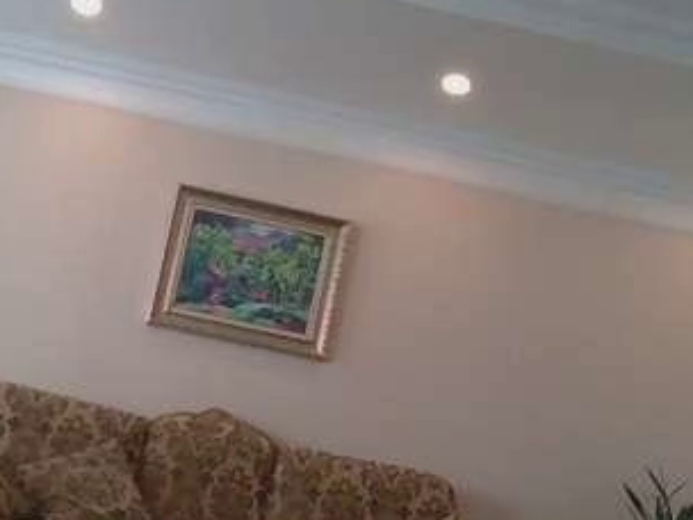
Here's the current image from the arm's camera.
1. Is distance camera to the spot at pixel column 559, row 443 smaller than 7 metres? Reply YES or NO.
YES
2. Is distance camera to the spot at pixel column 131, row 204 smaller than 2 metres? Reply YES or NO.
NO
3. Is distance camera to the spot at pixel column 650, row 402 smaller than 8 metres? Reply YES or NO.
YES
